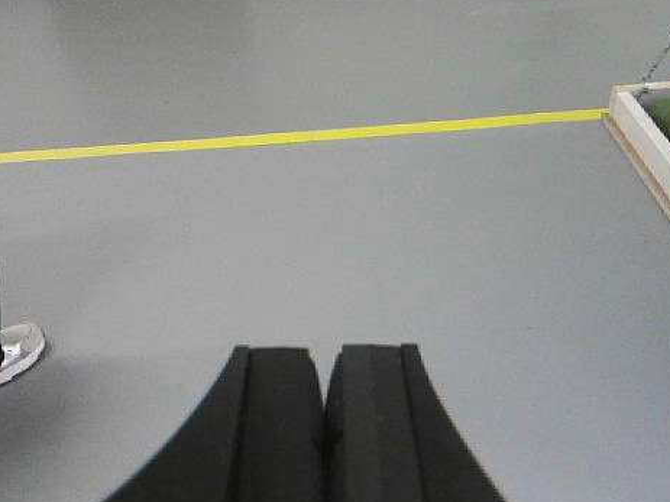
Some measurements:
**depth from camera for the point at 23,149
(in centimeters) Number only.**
197

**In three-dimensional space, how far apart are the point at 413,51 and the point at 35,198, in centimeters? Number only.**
122

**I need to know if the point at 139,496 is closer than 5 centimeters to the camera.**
no

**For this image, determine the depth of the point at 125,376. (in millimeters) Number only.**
1294

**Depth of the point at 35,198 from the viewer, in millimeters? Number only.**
1778

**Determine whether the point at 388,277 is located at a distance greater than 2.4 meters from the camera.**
no

